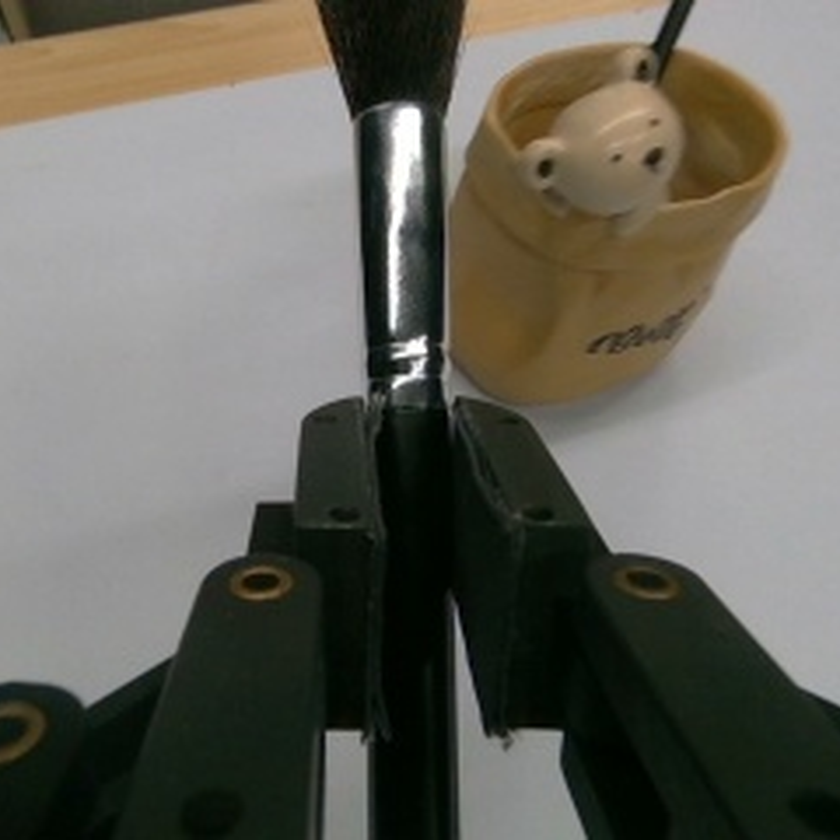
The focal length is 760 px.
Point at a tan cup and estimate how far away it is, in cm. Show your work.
Location: (575, 299)
Opposite edges: (466, 170), (714, 276)
Span in pixels = sqrt((714 - 466)**2 + (276 - 170)**2) = 270 px
Physical span ~ 7.2 cm
Depth = focal length * physical span / span in pixels = 760 * 7.2 / 270 = 20.3 cm
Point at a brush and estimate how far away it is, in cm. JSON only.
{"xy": [390, 36], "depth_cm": 9.6}
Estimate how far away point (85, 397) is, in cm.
23.6
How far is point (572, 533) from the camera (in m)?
0.072
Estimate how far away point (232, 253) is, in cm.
27.0
